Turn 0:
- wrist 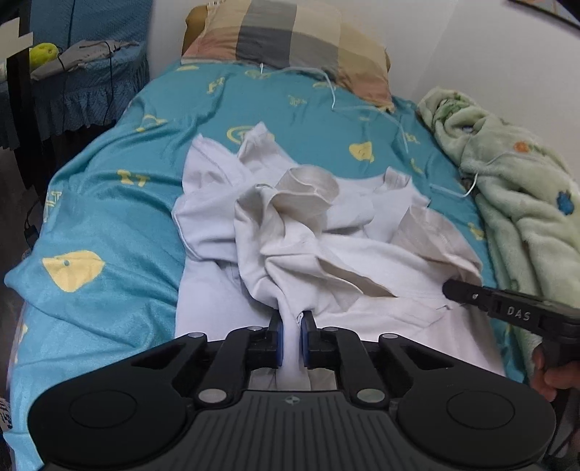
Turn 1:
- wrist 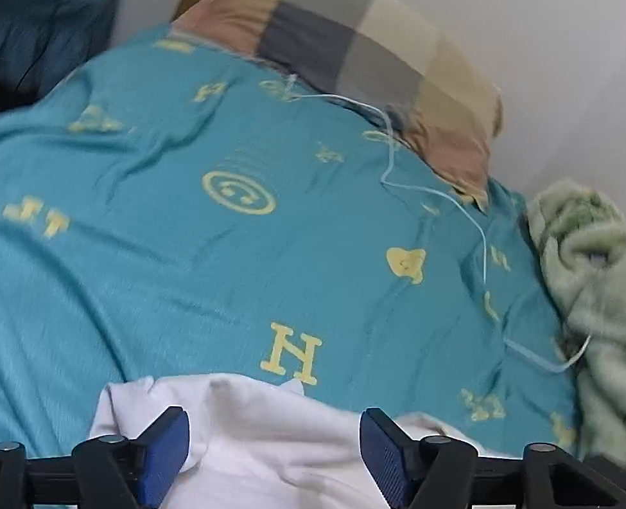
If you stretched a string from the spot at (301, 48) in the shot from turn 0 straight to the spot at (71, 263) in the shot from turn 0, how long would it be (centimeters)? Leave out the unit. 89.5
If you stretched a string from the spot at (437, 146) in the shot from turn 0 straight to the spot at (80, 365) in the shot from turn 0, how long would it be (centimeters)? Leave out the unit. 89.8
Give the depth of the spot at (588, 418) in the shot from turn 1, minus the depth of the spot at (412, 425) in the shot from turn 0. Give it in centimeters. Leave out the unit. 44.1
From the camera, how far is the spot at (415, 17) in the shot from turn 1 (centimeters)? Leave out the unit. 102.0
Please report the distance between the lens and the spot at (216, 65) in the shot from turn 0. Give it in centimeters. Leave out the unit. 60.1
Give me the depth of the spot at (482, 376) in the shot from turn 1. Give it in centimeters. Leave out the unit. 46.9
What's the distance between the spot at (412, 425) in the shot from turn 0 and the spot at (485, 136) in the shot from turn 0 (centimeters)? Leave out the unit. 71.2
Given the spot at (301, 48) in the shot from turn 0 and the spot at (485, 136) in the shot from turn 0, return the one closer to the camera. spot at (485, 136) in the shot from turn 0
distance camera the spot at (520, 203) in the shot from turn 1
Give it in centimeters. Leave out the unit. 108.6
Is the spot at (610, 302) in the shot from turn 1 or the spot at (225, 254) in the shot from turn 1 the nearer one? spot at (225, 254) in the shot from turn 1
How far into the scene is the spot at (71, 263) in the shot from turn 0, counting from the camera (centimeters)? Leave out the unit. 18.1
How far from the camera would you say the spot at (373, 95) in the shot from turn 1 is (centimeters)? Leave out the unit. 93.0
